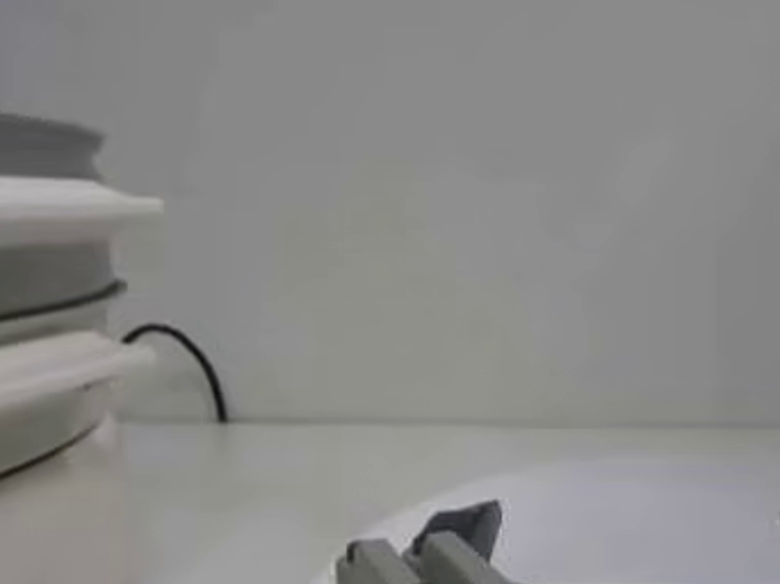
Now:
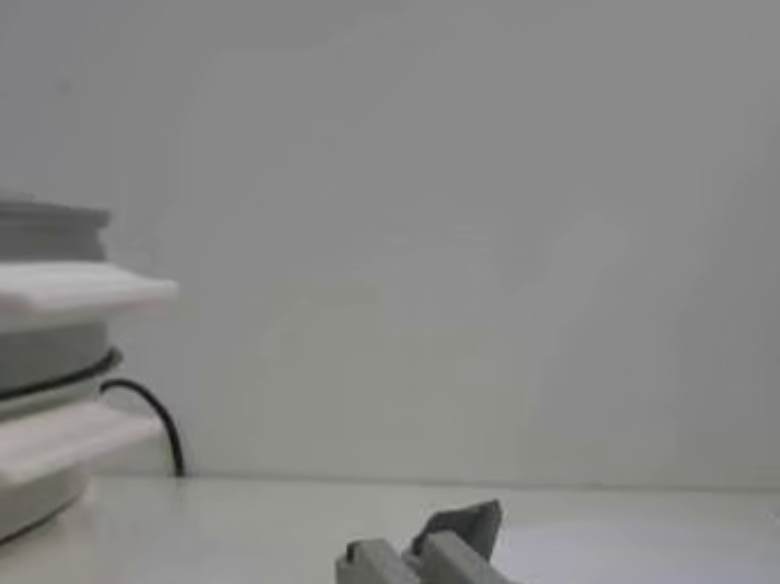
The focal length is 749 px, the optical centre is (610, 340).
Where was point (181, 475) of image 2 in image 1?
[221, 421]
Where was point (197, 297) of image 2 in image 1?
[227, 240]
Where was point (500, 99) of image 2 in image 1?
[525, 11]
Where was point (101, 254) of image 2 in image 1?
[92, 174]
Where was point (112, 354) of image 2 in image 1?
[116, 285]
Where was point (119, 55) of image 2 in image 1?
out of view
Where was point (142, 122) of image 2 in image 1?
[159, 59]
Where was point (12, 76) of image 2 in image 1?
[29, 19]
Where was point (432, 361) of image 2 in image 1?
[467, 297]
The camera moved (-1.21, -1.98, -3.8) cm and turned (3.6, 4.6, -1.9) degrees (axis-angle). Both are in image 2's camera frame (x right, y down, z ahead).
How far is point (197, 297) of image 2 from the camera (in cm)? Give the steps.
Same point in image 1: (227, 240)
Lens distortion: small
With the camera's turn undone = (227, 240) rotated by (-3.6, -4.6, 1.9) degrees = (154, 270)
Parallax in x = 154 − 197 = -43 px
Pixels from centre = 154 − 610 = -456 px
Depth = (focal length × move right − pixels from centre × move ahead) ÷ parallax = (749 × (-1.21) − (-456) × (-3.8)) ÷ (-43) = (-906.29 − 1732.8) ÷ (-43) = -2639.09 ÷ (-43) = 61.4 cm
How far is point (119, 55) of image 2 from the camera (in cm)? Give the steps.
Same point in image 1: out of view, so can't triangulate
Estimated depth ≈ 59.9 cm
